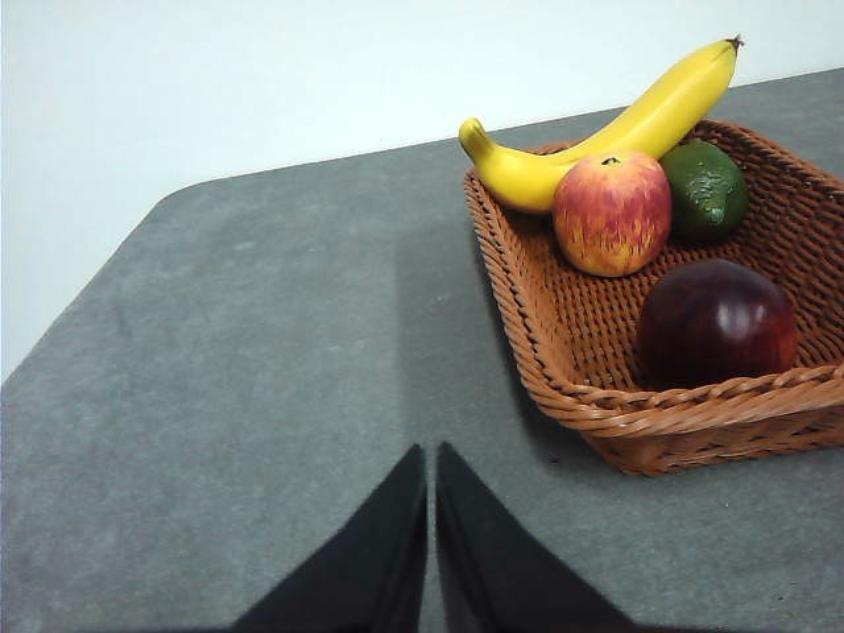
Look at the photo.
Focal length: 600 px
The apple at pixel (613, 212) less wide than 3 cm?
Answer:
no
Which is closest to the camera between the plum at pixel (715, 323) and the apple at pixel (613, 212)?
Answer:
Going with the plum.
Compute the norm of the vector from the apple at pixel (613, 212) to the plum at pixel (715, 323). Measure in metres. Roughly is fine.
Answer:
Around 0.12 m.
